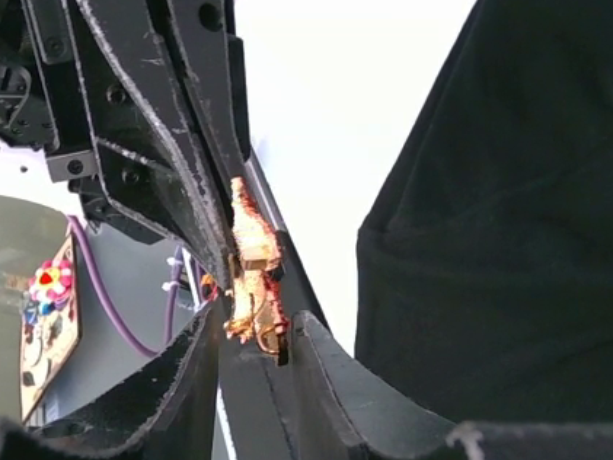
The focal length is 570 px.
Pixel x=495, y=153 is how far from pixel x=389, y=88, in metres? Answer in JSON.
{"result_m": 0.122}
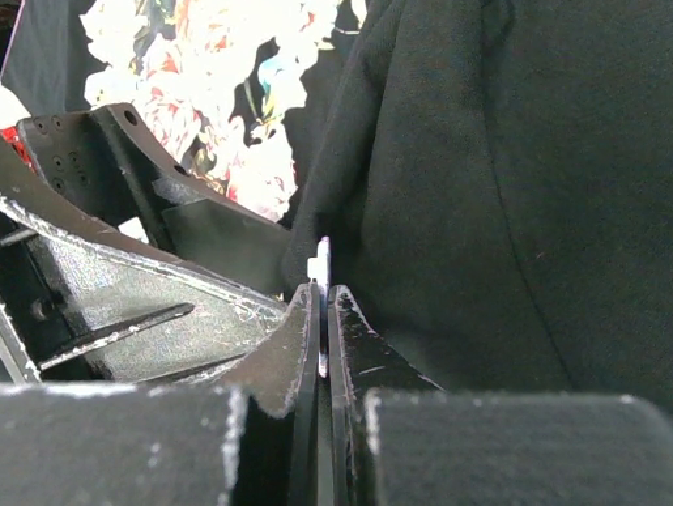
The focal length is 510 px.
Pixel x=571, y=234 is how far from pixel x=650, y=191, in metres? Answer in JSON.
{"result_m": 0.024}
